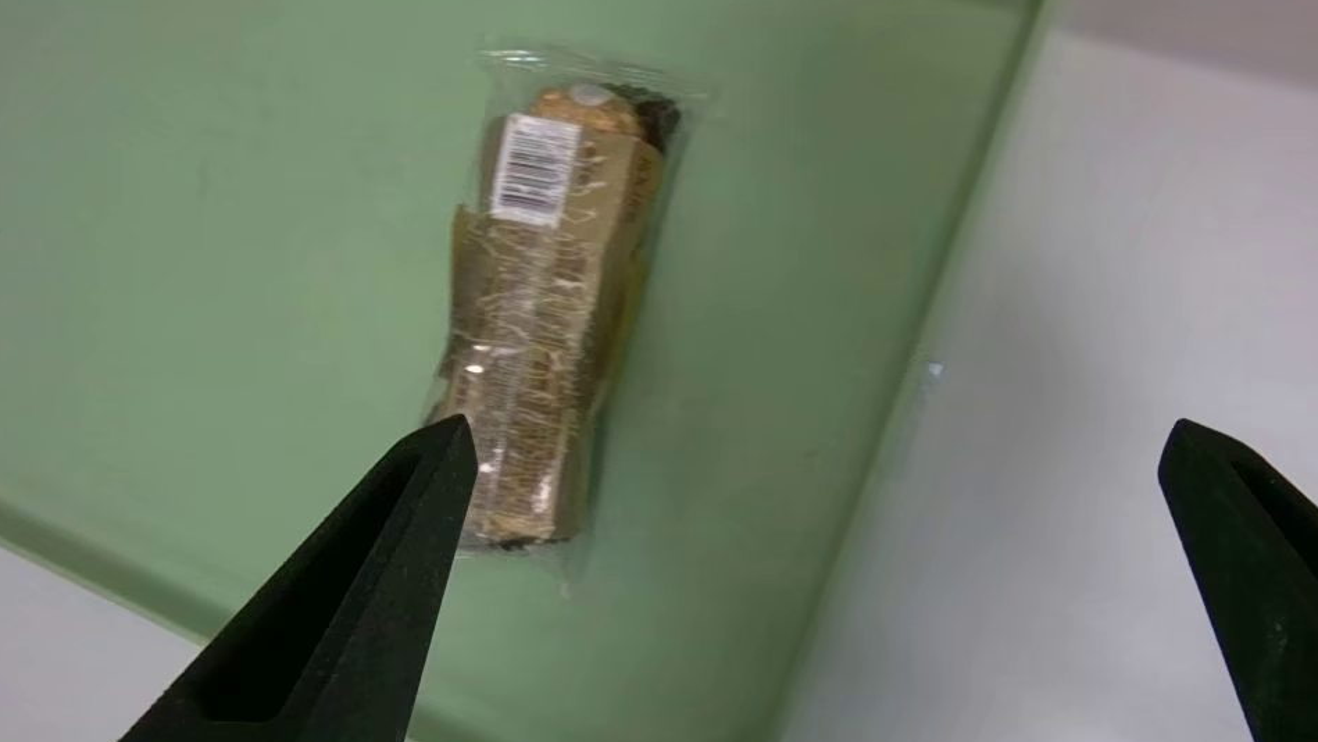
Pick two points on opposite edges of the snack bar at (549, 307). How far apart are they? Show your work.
Physical size ≈ 4.3 cm
Endpoints: (452, 288), (630, 324)
Size in pixels = √((630 - 452)² + (324 - 288)²) = 182 px
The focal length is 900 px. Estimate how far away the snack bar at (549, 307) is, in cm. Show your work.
Depth = focal length · physical size / size in pixels = 900 · 4.3 / 182 = 21.3 cm
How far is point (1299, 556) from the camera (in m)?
0.09
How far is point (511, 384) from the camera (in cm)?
21.2
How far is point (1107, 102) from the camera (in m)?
0.22
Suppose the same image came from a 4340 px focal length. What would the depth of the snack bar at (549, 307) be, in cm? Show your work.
Depth = focal length · physical size / size in pixels = 4340 · 4.3 / 182 = 102.5 cm
